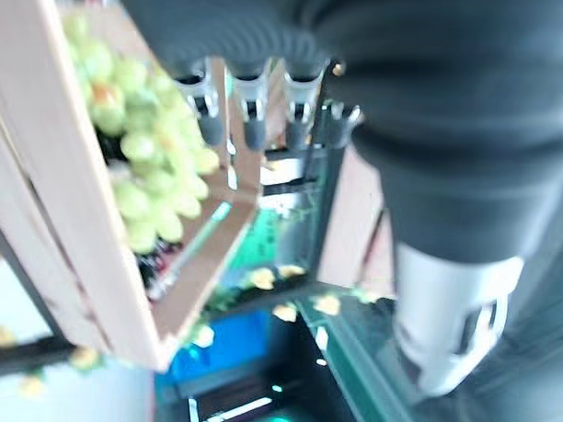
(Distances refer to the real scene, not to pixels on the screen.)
Find the distance between pixel 469,39 and pixel 479,131. Answer: roughly 2.1 cm
pixel 355,119 further than 11 cm from cam Answer: yes
Would you say pixel 469,39 lies more than 2.9 cm from where the camera is? Answer: yes
